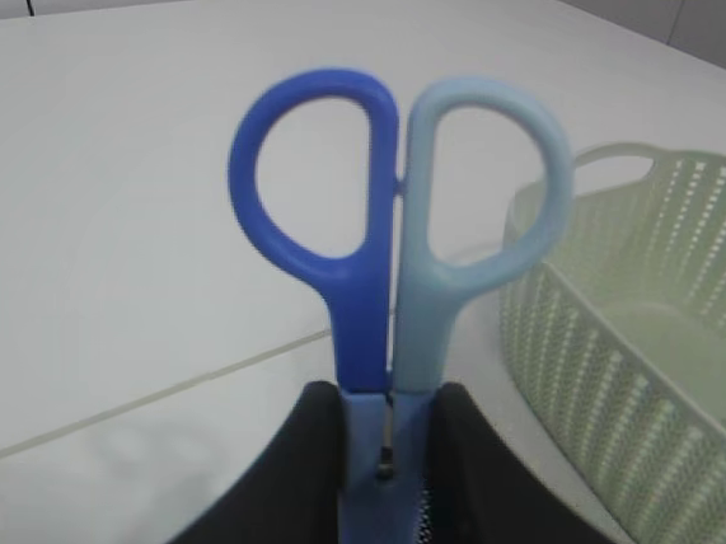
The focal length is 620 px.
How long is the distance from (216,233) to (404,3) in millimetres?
512

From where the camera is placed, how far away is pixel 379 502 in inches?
4.58

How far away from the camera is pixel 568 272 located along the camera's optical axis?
333mm

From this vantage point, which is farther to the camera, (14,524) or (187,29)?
(187,29)

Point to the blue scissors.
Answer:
(392,221)

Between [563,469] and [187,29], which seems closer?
[563,469]

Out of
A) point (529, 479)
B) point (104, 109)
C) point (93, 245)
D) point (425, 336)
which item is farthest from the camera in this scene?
point (104, 109)

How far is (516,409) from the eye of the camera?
304 millimetres

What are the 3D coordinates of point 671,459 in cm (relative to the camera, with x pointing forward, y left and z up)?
(20.7, -10.2, -6.2)

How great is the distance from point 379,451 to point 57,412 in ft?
0.76

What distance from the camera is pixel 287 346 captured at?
0.33m

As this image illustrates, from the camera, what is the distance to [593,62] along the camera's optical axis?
0.66m

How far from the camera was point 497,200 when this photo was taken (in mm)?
446

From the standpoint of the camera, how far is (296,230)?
1.337 feet

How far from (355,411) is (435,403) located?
14 mm

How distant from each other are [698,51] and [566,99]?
782 millimetres

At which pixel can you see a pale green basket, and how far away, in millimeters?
(678, 361), 331 millimeters

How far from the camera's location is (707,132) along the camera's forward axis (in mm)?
544

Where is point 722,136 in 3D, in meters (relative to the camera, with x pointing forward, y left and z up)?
(0.539, -0.312, 0.117)
